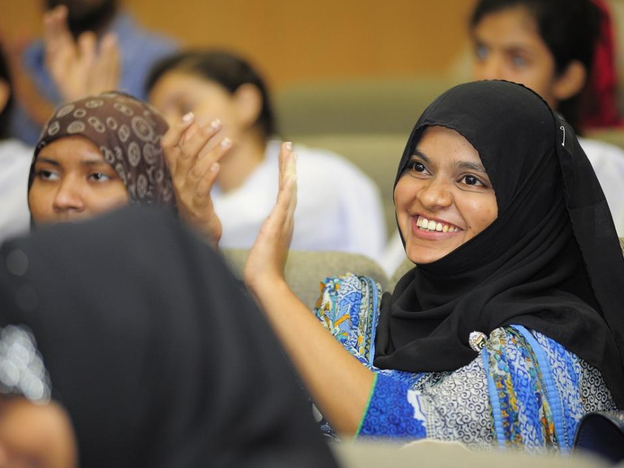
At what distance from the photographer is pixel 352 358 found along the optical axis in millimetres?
3128

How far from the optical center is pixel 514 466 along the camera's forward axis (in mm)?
1875

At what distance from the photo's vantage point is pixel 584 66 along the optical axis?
5.96 meters

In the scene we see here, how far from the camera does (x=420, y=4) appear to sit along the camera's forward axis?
10863 mm

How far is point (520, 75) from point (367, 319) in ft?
8.04

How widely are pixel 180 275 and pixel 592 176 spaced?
5.56 ft

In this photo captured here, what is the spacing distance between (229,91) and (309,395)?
3.48 m

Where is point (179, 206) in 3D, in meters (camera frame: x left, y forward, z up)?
(0.28, 3.97, 0.06)

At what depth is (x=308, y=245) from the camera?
603cm

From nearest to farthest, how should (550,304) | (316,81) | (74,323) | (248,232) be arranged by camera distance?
(74,323) → (550,304) → (248,232) → (316,81)

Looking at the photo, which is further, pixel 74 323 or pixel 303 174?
pixel 303 174

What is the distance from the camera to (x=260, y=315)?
194 centimetres

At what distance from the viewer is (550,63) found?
5.86 meters

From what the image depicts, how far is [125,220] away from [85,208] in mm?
2075

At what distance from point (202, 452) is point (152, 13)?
9375mm

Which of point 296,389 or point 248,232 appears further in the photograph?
point 248,232

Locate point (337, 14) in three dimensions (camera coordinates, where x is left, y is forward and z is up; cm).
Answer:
(-15, 1098, 130)

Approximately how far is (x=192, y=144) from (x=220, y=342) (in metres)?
2.15

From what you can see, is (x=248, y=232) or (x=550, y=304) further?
(x=248, y=232)

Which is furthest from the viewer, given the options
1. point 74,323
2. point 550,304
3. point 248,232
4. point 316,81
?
point 316,81

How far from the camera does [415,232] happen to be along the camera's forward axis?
348 cm

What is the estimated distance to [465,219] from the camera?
3365 millimetres

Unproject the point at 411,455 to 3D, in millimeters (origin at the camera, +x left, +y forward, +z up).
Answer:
(-105, 1955, -234)
